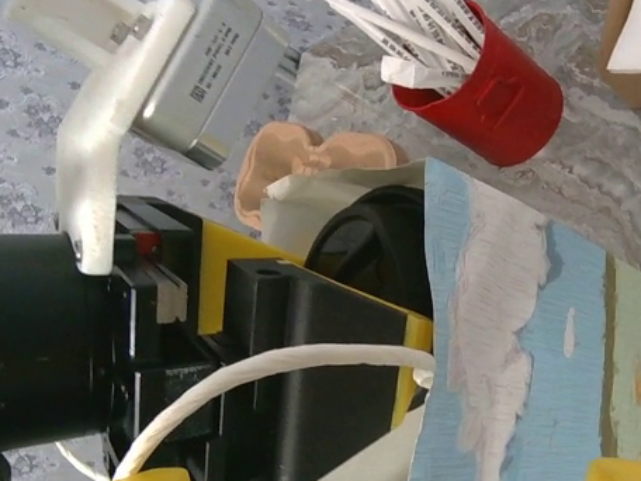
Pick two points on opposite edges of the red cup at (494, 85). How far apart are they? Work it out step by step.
Real size ≈ 8.5 cm
Edge pixels: (451, 136), (524, 52)
Size in the image = √((524 - 451)² + (136 - 52)²) = 111 px
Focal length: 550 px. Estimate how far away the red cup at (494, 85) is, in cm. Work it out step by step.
Depth = focal length · real size / size in the image = 550 · 8.5 / 111 = 42.1 cm
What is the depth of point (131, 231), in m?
0.15
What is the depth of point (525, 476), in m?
0.19
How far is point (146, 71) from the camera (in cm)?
12.7
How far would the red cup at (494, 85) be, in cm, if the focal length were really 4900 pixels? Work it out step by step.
Depth = focal length · real size / size in the image = 4900 · 8.5 / 111 = 375.2 cm
